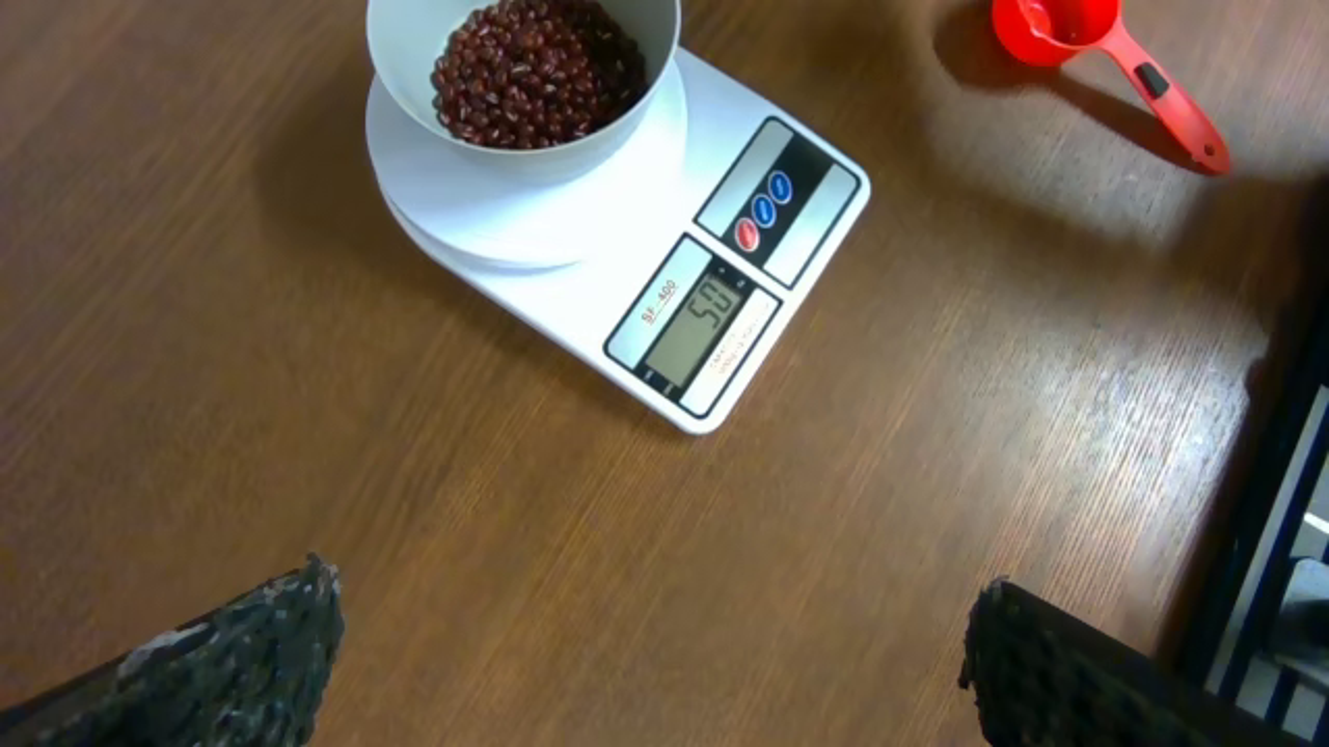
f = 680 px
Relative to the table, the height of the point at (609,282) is 2.4 centimetres.
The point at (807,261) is 1.6 centimetres above the table.
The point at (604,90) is 5.4 centimetres above the table.
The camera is 31.0 centimetres above the table.
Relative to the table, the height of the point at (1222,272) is 0.0 centimetres.
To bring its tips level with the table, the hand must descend 21.0 centimetres.
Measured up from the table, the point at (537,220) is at 4.0 centimetres.
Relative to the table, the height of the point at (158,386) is 0.0 centimetres.
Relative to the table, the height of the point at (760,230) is 1.9 centimetres.
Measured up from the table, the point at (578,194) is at 4.1 centimetres.
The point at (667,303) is 2.1 centimetres above the table.
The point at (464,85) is 5.0 centimetres above the table.
